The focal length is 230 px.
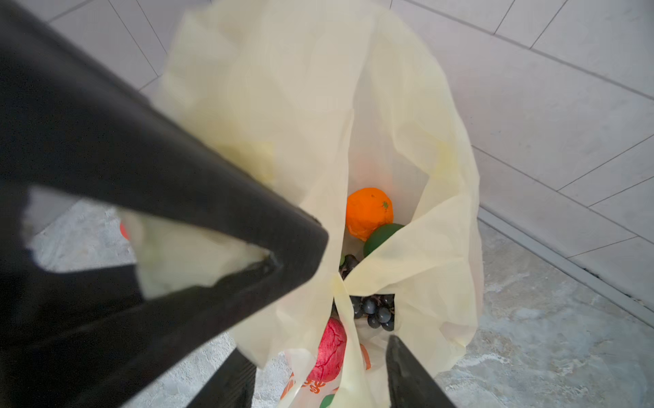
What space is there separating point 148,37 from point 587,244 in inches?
29.50

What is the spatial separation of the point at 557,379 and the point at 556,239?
178 millimetres

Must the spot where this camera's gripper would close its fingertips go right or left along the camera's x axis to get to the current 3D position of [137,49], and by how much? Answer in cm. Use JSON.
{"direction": "left", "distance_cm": 30.7}

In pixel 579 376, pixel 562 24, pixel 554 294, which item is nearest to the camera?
pixel 562 24

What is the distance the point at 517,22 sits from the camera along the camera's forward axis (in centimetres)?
21.4

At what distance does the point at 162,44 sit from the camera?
1.354 feet

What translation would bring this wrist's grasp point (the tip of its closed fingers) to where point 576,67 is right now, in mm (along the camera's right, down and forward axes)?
(238, -178, 117)

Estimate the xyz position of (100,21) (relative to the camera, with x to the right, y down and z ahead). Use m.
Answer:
(-0.322, -0.269, 0.342)

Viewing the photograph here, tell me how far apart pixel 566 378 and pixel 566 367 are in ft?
0.039

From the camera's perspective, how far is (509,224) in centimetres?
37.1

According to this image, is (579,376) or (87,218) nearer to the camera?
(579,376)

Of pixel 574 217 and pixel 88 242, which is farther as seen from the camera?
pixel 88 242

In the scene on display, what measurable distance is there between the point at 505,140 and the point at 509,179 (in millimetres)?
62

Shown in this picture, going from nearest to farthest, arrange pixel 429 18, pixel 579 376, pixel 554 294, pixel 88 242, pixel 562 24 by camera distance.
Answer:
pixel 562 24, pixel 429 18, pixel 579 376, pixel 554 294, pixel 88 242

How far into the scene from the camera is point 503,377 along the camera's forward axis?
11.46 inches

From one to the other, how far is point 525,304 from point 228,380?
1.361 ft

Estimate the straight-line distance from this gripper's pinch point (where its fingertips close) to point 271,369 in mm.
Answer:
254

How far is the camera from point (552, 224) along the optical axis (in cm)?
33.3

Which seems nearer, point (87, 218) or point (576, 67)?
point (576, 67)

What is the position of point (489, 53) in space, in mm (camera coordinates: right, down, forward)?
(181, -158, 241)

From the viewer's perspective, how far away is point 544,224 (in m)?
0.342

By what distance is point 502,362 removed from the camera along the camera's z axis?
298 millimetres

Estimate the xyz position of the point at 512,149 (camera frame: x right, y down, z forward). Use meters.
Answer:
(0.251, -0.079, 0.296)

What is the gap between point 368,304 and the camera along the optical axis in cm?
28.1

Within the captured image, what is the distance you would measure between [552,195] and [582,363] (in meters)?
0.205

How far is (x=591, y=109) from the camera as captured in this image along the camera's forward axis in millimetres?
227

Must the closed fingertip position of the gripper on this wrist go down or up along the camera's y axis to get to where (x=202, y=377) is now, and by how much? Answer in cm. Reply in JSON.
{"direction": "down", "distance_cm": 14.7}
